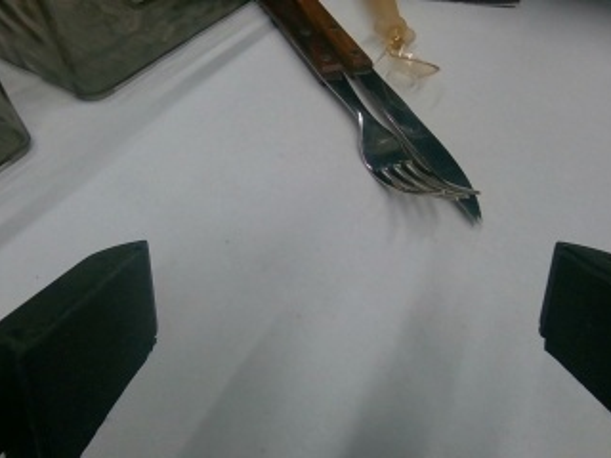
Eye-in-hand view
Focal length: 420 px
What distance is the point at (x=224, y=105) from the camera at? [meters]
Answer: Around 0.205 m
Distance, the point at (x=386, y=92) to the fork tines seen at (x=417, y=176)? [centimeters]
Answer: Around 5.8 cm
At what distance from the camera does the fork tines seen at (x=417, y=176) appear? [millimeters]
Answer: Around 180 mm
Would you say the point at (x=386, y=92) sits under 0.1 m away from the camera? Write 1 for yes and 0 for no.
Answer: 0
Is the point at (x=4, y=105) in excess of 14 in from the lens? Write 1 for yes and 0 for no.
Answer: 0
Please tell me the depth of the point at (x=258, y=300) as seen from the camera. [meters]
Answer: Around 0.143 m
